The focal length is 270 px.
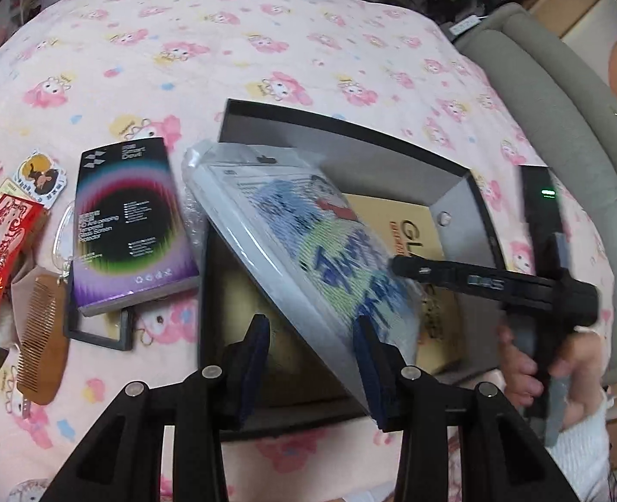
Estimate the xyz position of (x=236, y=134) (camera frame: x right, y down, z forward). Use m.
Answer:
(-0.066, -0.107, 0.223)

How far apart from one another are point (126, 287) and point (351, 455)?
260 millimetres

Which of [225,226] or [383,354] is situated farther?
[225,226]

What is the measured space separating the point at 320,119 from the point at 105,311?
24.2cm

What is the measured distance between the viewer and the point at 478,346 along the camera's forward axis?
0.846 feet

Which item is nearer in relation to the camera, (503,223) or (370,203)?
(370,203)

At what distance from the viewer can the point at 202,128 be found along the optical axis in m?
0.285

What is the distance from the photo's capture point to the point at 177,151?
263 millimetres

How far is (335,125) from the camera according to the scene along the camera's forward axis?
0.226 m

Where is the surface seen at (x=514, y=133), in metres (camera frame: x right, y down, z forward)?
(0.557, -0.321, 0.507)

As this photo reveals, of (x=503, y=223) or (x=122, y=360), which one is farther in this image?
(x=503, y=223)

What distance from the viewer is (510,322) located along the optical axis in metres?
0.147

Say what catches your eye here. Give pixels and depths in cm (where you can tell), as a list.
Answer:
- flat white cartoon-print package [310,240]
- open black box [354,133]: 23.7 cm
- sticker [39,175]
- black screen-protector pack [128,224]: 18.6 cm
- yellow box [400,219]: 32.0 cm
- wooden comb [39,336]

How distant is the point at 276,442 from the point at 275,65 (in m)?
0.531

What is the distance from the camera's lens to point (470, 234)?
29.5 centimetres

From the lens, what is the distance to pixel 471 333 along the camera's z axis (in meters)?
0.274

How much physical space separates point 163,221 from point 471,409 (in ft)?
0.773

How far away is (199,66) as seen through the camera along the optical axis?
32.0cm
